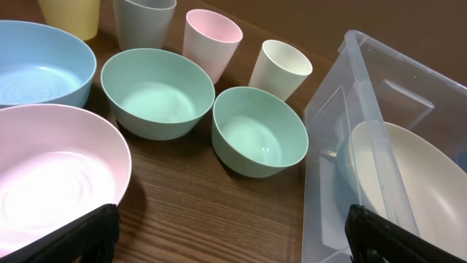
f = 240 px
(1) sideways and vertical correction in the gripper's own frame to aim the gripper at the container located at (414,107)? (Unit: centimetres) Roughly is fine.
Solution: right 28 cm; down 5 cm
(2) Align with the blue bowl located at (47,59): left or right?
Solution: left
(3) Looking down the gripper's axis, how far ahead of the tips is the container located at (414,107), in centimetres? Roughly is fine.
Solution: 28 cm
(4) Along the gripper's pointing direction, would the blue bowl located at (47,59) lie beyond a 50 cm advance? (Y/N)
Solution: N
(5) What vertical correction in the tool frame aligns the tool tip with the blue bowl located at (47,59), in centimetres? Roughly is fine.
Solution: up 3 cm
